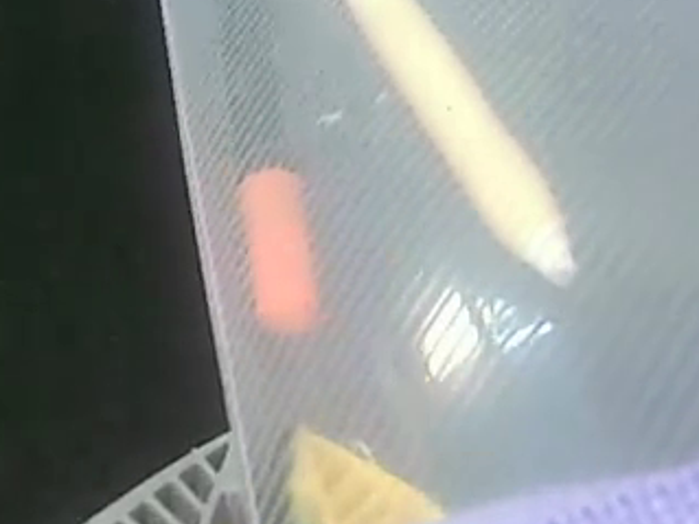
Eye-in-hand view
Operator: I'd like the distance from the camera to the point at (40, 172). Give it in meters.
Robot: Looks like 0.224 m.
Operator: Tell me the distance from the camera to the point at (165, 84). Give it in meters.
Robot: The camera is 0.213 m from the point at (165, 84).
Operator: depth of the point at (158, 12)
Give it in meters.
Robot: 0.212 m from the camera.
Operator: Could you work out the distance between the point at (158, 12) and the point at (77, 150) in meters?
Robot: 0.037 m
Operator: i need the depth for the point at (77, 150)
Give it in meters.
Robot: That's 0.225 m.
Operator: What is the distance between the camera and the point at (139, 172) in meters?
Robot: Roughly 0.225 m from the viewpoint.
